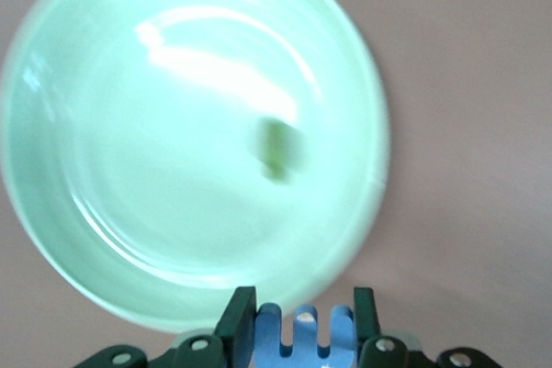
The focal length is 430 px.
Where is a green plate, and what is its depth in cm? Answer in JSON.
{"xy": [192, 133], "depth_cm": 23.5}
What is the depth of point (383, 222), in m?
0.235
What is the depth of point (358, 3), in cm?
22.9
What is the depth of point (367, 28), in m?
0.229
